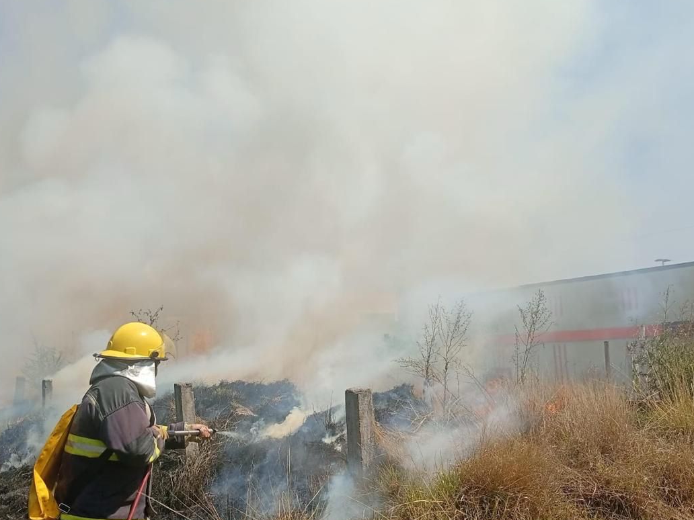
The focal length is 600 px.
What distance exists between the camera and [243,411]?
8.64m

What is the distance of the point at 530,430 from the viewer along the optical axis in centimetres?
569

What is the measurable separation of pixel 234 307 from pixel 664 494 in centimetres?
1427

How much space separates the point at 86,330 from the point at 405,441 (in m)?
16.1

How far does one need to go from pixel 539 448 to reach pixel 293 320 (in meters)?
12.0

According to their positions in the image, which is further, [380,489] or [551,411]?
[551,411]

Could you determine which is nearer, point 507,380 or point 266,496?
point 266,496

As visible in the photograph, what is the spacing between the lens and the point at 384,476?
16.0 feet

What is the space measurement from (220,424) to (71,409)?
413cm

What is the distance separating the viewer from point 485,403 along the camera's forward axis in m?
6.33

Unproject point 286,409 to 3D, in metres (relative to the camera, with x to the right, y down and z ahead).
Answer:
(-0.93, 2.30, 9.23)

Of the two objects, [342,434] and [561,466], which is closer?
[561,466]

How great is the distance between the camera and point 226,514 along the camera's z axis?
205 inches

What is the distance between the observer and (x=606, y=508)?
4752mm

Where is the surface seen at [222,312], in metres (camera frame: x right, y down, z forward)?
(-3.81, 1.62, 18.27)

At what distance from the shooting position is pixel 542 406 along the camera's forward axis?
233 inches

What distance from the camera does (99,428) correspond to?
304cm

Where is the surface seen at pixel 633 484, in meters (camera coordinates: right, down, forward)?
(2.28, 1.80, 4.81)

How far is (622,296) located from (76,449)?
1380cm

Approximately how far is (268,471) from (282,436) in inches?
56.9

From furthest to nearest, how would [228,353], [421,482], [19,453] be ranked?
[228,353] → [19,453] → [421,482]

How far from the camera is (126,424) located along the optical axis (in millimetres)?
3015

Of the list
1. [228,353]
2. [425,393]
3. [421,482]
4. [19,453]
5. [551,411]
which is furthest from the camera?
[228,353]
